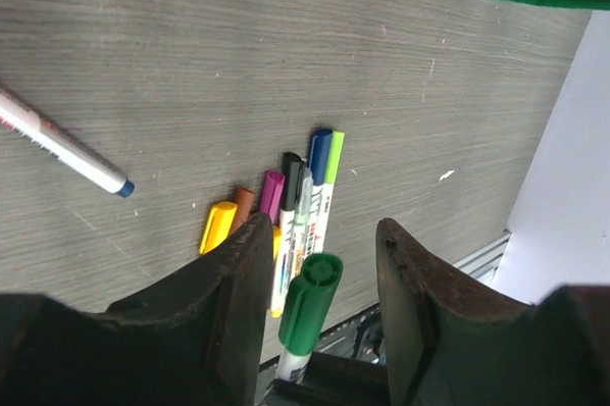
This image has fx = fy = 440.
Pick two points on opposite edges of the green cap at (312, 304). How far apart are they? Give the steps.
Real size: about 1.3 cm
Edge pixels: (287, 295), (327, 309)
Apparent size = sqrt((327 - 287)^2 + (309 - 295)^2) = 42 px
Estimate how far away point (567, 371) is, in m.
0.033
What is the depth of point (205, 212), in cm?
26.8
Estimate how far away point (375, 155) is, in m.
0.374
